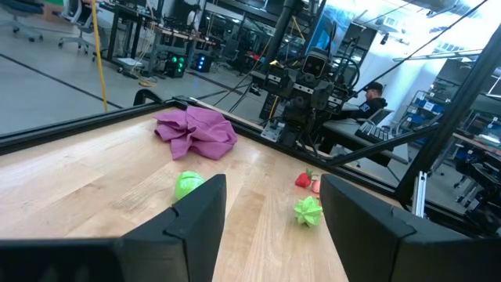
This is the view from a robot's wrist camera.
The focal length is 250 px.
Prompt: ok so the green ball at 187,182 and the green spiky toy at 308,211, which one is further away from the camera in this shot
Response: the green spiky toy

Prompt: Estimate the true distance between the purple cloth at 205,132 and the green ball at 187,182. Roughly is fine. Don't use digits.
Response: twenty centimetres

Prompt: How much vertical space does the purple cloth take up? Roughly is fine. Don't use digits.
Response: five centimetres

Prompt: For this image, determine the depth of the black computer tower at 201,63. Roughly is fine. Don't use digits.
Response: four hundred forty centimetres

